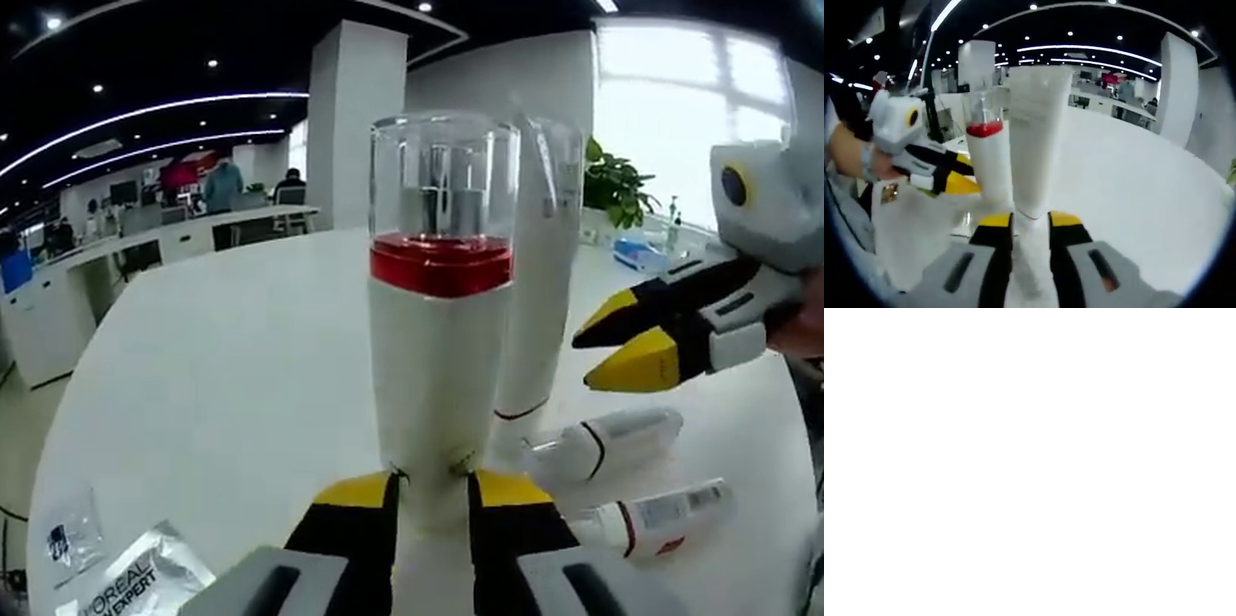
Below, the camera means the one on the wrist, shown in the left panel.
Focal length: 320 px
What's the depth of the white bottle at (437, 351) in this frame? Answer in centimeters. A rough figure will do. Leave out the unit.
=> 9
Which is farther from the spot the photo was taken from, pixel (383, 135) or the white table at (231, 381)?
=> white table at (231, 381)
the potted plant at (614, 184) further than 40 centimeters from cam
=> yep
